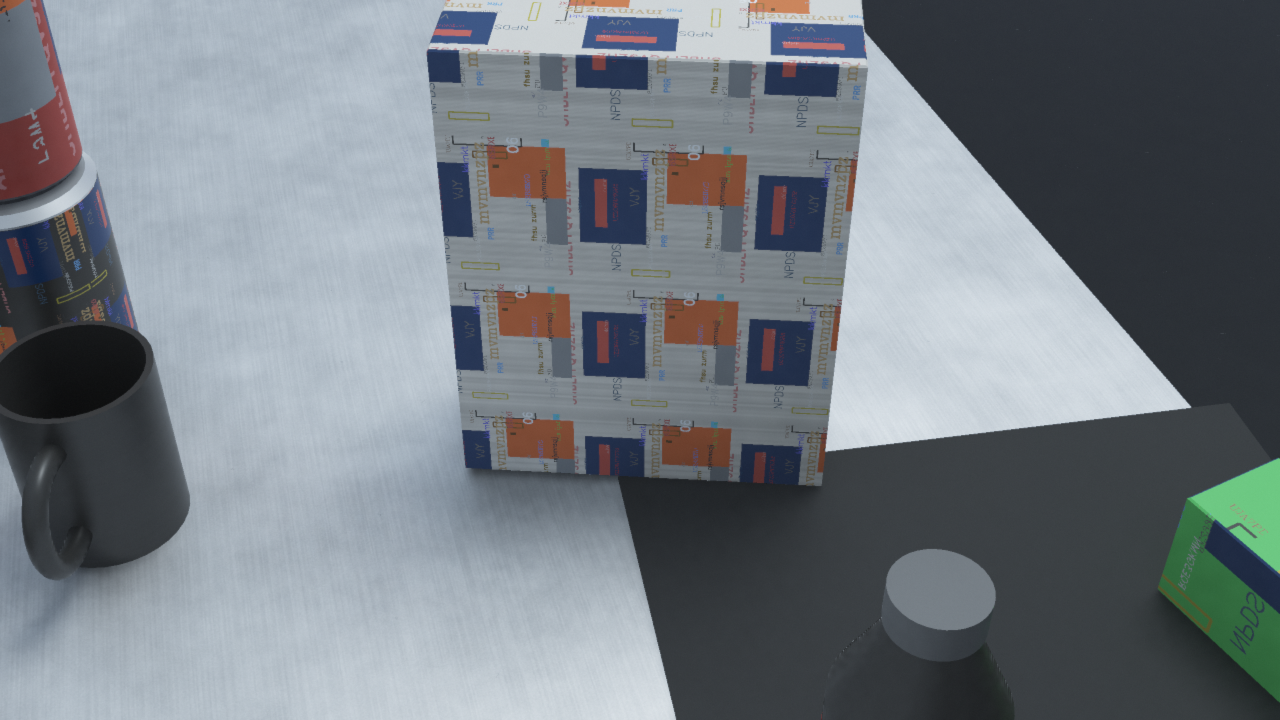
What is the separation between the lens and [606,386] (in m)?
0.645

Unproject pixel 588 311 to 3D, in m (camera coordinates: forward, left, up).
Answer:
(0.620, 0.021, 0.020)

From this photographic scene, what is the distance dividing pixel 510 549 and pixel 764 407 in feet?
0.409

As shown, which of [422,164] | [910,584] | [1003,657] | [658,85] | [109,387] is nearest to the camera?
[910,584]

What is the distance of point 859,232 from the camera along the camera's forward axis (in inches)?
32.79

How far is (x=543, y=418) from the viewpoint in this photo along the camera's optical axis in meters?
0.659

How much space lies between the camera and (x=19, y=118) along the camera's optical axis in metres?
0.630

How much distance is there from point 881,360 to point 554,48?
0.272 meters

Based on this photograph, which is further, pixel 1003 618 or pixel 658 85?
pixel 1003 618

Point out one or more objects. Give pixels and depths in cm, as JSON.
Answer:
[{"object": "mug", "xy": [94, 453], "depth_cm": 59.9}]

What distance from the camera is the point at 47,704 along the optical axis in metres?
0.581

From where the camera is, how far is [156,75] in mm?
968

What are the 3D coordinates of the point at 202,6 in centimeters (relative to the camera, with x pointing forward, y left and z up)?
(104.4, 30.3, 24.5)

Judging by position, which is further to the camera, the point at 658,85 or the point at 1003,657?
the point at 1003,657

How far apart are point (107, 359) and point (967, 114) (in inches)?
86.28

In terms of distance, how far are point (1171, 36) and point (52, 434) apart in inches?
105.44

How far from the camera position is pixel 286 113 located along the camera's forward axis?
36.65 inches

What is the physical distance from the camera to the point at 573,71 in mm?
551
